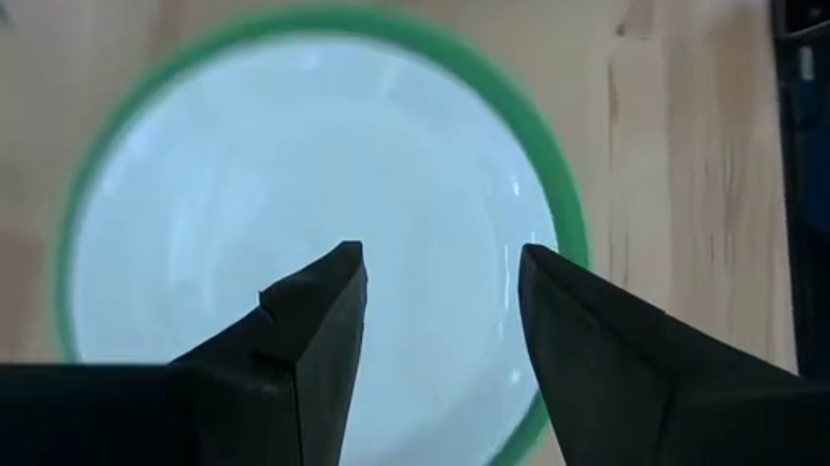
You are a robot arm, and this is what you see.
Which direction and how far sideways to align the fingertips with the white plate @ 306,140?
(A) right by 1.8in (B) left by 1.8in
B
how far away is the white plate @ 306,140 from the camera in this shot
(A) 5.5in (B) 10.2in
B
